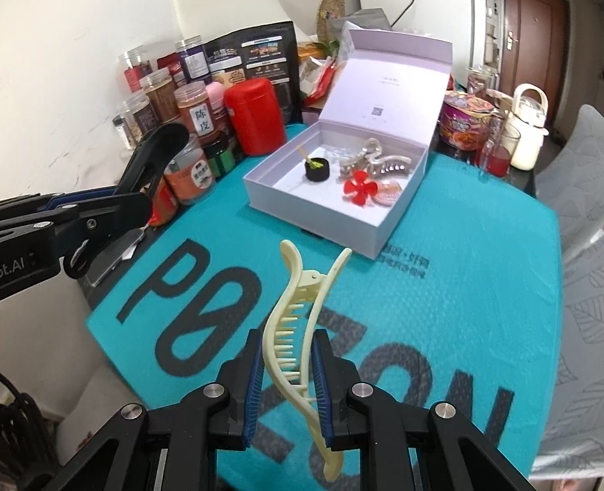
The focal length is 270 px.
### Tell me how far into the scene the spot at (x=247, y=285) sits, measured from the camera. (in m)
0.342 meters, roughly.

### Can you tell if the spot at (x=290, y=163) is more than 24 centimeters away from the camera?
yes

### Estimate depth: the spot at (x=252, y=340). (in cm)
Its depth is about 10.4 centimeters.

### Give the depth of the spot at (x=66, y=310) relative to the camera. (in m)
Maybe 0.467 meters.

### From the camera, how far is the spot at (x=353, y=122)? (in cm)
47.1 centimeters from the camera.

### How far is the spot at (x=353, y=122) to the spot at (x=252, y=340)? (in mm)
~470 millimeters

